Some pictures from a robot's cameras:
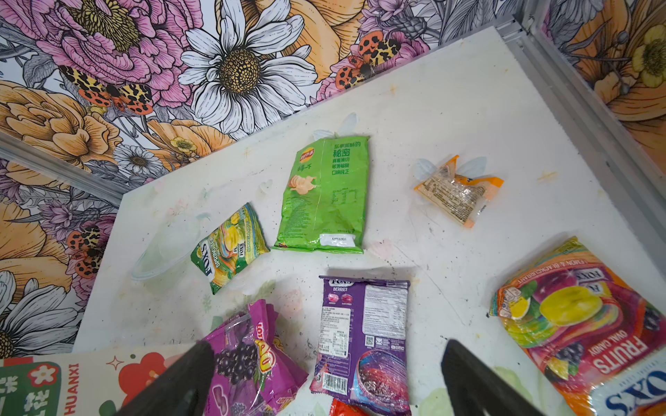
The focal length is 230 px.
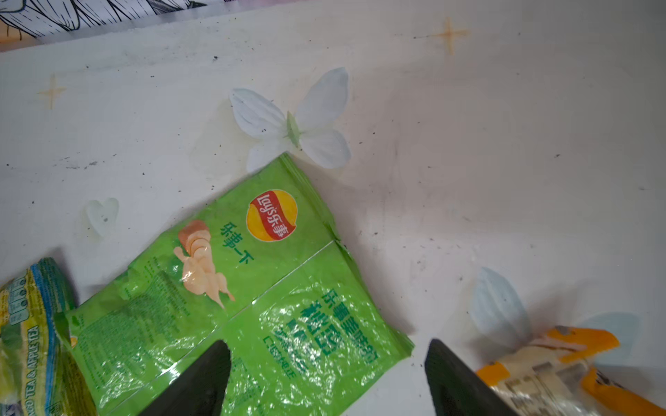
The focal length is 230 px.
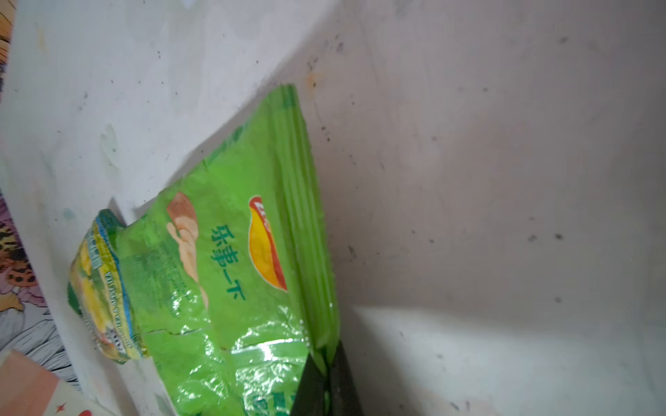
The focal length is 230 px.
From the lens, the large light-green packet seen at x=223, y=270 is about 11.8 cm away.
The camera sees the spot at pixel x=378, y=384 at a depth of 11.6 cm.
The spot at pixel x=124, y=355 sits 22.2 cm from the camera.
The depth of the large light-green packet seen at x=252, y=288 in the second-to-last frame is 16.8 cm.
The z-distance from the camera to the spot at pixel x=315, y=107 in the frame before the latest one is 19.8 cm.
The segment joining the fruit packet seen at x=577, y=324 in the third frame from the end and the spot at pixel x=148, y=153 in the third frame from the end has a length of 93.9 cm.
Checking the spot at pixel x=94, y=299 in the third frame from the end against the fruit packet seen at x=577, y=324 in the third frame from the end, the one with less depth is the fruit packet seen at x=577, y=324 in the third frame from the end.
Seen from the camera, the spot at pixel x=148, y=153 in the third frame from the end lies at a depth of 68.7 cm.
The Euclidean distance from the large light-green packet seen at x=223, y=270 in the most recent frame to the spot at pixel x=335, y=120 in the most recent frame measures 8.6 cm.
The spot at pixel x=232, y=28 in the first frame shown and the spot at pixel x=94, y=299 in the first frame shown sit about 73.9 cm from each other.
